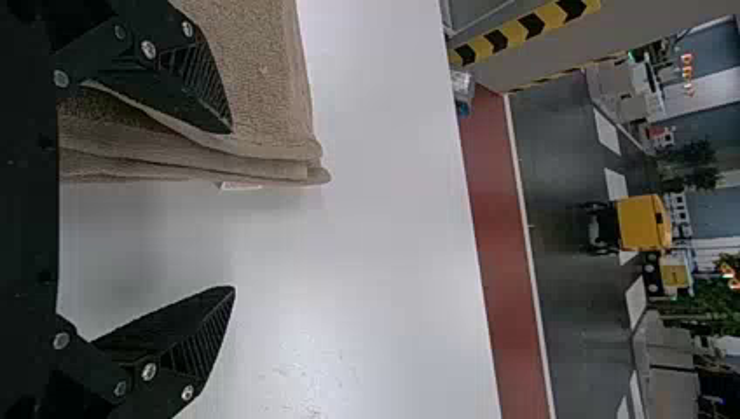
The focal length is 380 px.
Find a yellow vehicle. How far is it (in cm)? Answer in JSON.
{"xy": [630, 222], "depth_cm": 393.7}
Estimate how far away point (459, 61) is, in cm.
222.6
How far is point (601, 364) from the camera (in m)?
4.010
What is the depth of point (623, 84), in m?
5.812
